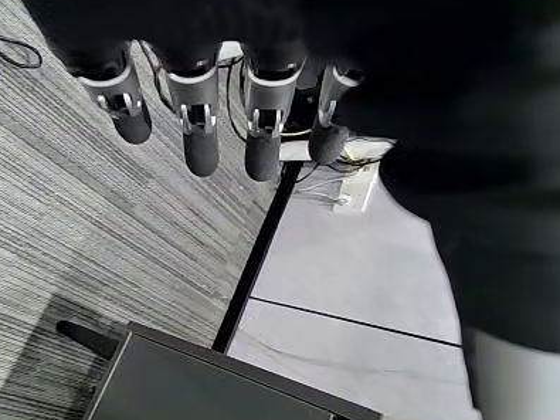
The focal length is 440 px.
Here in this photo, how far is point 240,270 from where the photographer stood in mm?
1191

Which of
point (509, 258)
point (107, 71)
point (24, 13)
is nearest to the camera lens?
point (509, 258)

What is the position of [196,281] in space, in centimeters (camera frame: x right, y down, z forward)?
(-20.4, 17.7, 105.5)

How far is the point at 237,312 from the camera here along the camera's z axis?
42.47 inches

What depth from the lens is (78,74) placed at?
12.7 centimetres

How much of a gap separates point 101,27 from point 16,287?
764 mm

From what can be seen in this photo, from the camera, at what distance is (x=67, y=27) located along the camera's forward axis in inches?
3.06

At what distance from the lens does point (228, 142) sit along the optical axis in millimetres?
1101

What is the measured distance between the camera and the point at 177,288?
1.007 meters

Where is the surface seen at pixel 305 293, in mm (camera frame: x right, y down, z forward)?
(58, 195, 1019)

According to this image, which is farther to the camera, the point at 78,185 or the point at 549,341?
the point at 78,185

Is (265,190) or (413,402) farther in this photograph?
(265,190)

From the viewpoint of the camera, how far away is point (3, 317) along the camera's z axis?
2.259ft

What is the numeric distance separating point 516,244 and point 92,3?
74 mm

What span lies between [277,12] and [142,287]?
92.8 cm

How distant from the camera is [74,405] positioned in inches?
31.86

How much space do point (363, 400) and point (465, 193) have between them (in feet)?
2.913

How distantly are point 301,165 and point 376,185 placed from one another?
0.222m

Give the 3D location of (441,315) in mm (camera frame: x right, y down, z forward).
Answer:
(314, 209, 882)

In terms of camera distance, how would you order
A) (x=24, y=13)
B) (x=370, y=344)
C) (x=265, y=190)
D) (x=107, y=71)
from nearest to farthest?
(x=107, y=71) → (x=24, y=13) → (x=370, y=344) → (x=265, y=190)

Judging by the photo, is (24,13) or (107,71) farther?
(24,13)

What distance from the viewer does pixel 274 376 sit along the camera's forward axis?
481 mm

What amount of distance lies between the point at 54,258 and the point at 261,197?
600 mm
